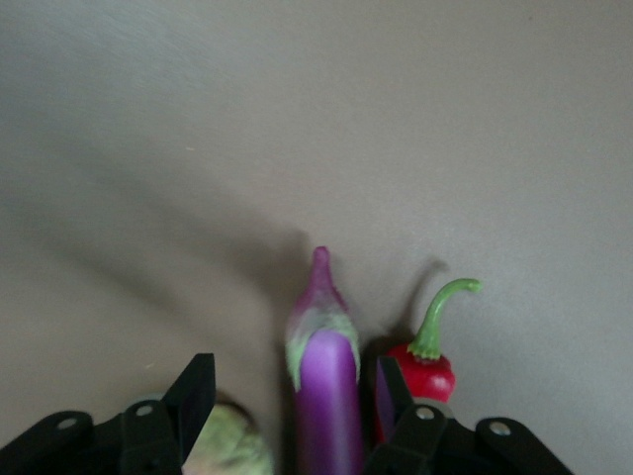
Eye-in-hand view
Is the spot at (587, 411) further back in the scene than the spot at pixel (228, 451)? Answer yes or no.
Yes

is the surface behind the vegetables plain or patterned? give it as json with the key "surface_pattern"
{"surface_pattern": "plain"}

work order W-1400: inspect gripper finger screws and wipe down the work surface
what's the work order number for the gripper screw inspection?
the work order number is W-1400.

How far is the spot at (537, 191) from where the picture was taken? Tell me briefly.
Looks like 21.4 centimeters.

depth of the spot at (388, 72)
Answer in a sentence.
The spot at (388, 72) sits about 19.6 centimeters away.

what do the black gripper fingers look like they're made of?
black plastic, with metal screws

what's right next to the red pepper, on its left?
a purple eggplant

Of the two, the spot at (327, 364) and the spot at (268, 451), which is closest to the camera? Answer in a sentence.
The spot at (327, 364) is closer.

